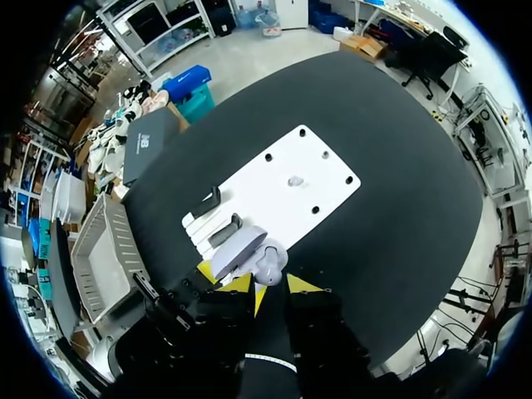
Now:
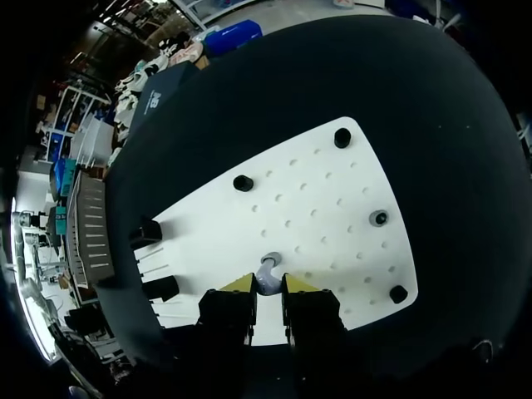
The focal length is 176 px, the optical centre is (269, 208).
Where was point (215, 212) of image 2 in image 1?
[256, 174]
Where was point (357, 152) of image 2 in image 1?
[309, 136]
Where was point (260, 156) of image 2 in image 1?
[271, 147]
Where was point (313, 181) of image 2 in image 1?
[296, 150]
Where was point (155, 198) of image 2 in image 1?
[204, 186]
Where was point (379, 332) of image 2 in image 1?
[355, 206]
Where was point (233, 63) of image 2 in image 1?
[235, 106]
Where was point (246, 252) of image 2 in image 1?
[278, 185]
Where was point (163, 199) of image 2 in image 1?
[212, 184]
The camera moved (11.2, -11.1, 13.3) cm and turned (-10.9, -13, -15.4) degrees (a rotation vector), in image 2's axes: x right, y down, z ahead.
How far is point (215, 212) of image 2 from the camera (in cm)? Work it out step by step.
Match in image 1: (256, 174)
Lens distortion: small
Without the rotation = (256, 174) rotated by (10.9, 13, 15.4) degrees = (311, 140)
Disparity in x = 311 - 215 = 96 px
Pixels from centre = 311 - 269 = 42 px
Depth = (focal length × move right - pixels from centre × move ahead) / disparity = (176 × 11.2 - 42 × 13.3) / 96 = (1971.2 - 558.6) / 96 = 1412.6 / 96 = 14.7 cm
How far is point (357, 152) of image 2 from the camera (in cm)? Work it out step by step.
Match in image 1: (309, 136)
Lens distortion: too large to triangulate
Estimated depth ≈ 11.1 cm
